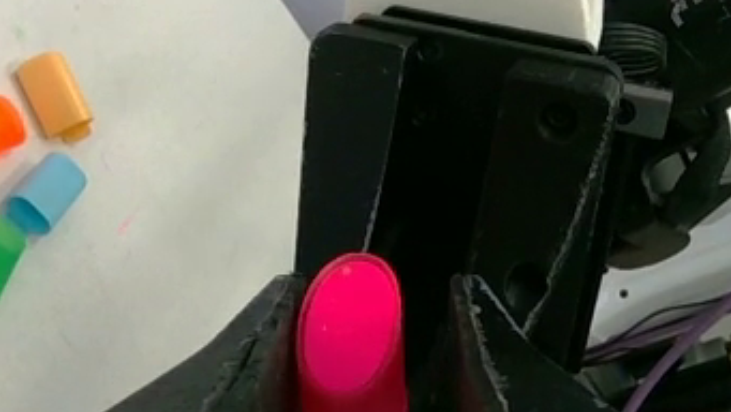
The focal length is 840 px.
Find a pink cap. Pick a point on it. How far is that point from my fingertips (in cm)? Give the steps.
Where the fingertips would meet: pixel (389, 286), depth ≈ 14.8 cm
Pink cap: pixel (352, 383), depth ≈ 11.9 cm
Forward = object depth - fingertip depth = 11.9 - 14.8 = -2.9 cm
Right of the fingertips ≈ -0.4 cm
Down from the fingertips ≈ 0.9 cm
Distance = √(forward² + right² + down²) = √((-2.9)² + (-0.4)² + 0.9²) = 3.1 cm
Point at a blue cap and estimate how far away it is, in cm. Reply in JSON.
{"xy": [52, 185], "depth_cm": 38.5}
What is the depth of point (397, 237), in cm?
17.8
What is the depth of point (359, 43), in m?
0.17
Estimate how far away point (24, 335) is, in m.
0.36
